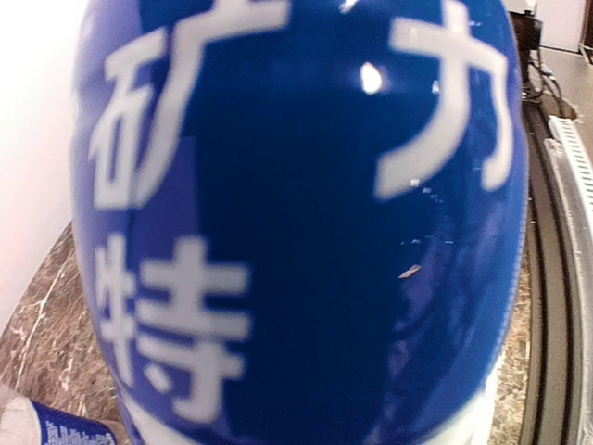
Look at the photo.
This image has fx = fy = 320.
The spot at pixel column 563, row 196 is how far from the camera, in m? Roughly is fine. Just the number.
0.28
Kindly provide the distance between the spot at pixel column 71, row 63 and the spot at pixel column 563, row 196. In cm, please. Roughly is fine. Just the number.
83
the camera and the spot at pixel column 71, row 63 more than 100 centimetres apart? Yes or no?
no
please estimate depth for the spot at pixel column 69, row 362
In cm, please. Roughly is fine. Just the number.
31
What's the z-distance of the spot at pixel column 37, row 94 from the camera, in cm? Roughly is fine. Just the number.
43
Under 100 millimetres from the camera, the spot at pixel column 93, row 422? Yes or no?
no
